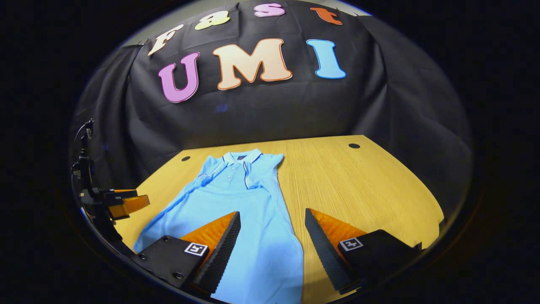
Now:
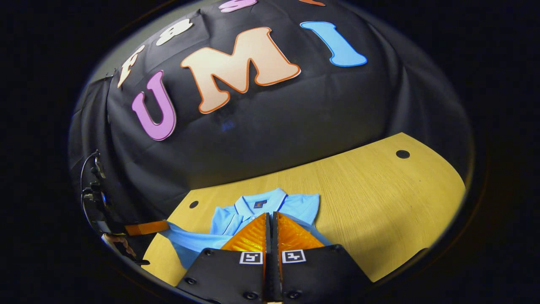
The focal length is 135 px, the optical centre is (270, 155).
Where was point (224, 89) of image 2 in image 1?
[238, 77]
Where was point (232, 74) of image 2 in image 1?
[247, 68]
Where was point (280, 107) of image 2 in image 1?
[271, 97]
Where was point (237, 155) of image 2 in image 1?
[233, 124]
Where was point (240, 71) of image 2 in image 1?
[252, 67]
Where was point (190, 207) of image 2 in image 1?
[181, 160]
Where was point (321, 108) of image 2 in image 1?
[299, 103]
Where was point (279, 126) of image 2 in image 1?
[267, 109]
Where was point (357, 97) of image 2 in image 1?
[328, 100]
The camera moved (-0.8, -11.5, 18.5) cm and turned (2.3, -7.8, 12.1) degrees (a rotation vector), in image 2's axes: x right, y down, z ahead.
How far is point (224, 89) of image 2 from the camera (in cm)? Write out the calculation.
Match in image 1: (238, 77)
Lens distortion: too large to triangulate
Depth ≈ 35.4 cm
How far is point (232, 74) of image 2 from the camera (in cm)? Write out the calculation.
Match in image 1: (247, 68)
Lens distortion: too large to triangulate
Depth ≈ 33.2 cm
